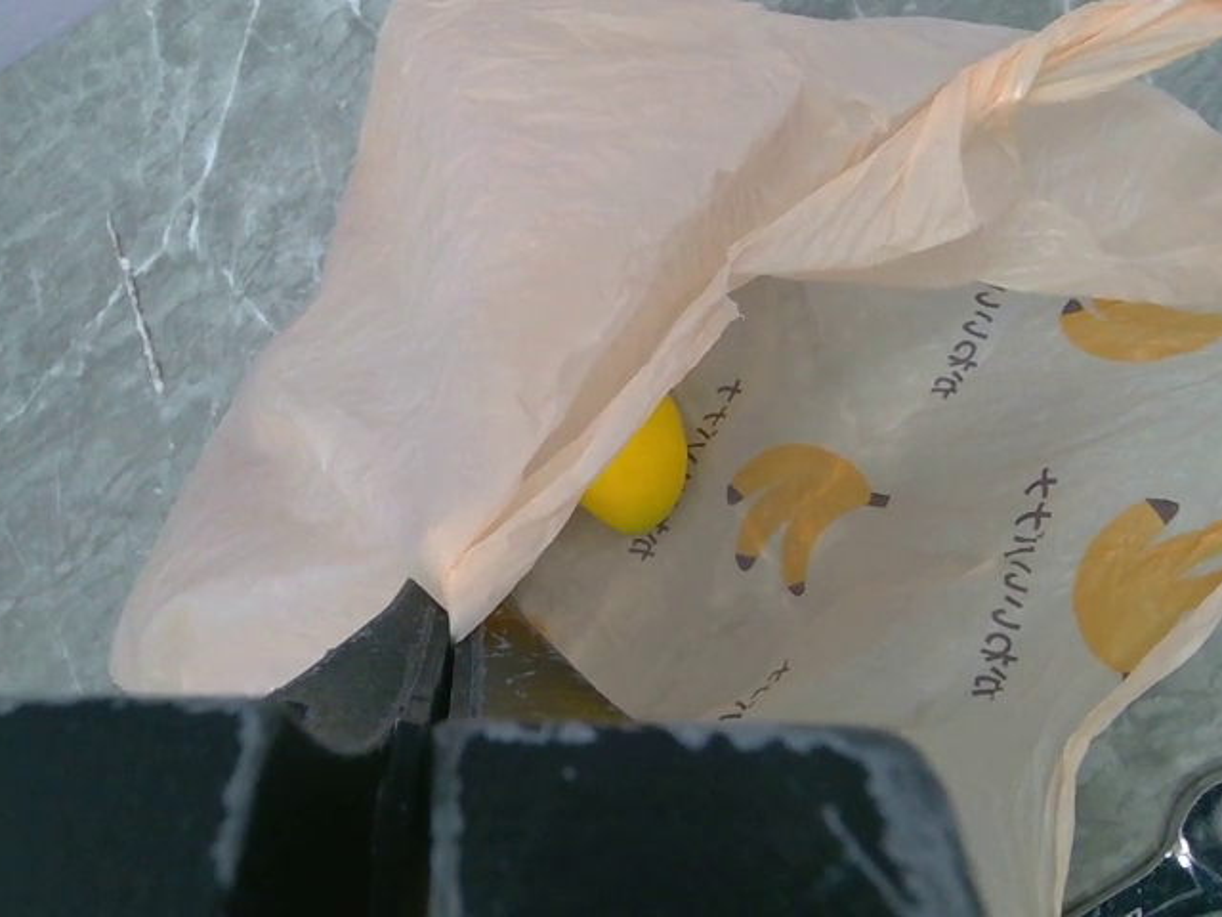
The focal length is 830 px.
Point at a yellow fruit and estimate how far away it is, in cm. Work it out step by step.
Position in the image: (631, 497)
Opposite edges: (609, 524), (684, 435)
Size in the image = √((684 − 609)² + (524 − 435)²) = 116 px
Real size ≈ 4.4 cm
Depth = focal length × real size / size in the image = 830 × 4.4 / 116 = 31.5 cm
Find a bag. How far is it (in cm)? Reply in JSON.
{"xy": [995, 386], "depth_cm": 31.6}
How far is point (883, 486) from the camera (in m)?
0.324
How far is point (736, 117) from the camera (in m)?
0.156
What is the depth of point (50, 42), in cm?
45.5
